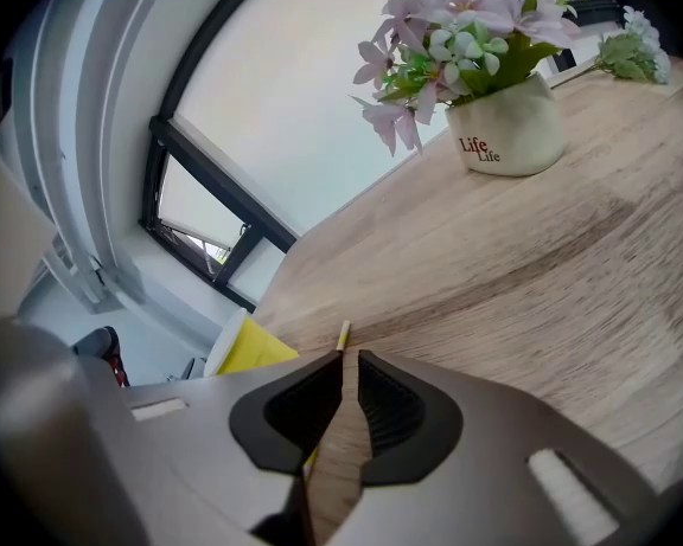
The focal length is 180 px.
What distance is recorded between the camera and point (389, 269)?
17.0 cm

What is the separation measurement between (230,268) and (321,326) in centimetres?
132.0

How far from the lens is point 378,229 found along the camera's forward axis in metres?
0.239

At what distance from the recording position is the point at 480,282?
94 mm

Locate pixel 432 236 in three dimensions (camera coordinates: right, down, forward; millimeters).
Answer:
(84, -34, 152)

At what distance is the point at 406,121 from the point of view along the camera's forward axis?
0.113 m

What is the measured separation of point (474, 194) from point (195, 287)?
5.767 ft

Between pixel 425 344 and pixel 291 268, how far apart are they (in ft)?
1.311

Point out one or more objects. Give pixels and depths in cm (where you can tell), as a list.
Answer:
- yellow cup (250, 346): 14.1 cm
- flower pot (504, 129)

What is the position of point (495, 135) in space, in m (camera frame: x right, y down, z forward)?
(0.127, -0.114, 0.096)

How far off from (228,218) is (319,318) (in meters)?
1.311

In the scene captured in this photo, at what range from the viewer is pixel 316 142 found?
66.8 centimetres

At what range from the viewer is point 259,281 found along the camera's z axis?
1365mm

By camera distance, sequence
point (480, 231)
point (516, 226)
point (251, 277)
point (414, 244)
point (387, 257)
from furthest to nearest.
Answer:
point (251, 277) > point (387, 257) > point (414, 244) > point (480, 231) > point (516, 226)

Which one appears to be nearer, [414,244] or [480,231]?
[480,231]

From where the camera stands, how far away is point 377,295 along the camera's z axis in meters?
0.160

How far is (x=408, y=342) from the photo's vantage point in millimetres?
109

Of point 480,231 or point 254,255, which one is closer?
point 480,231
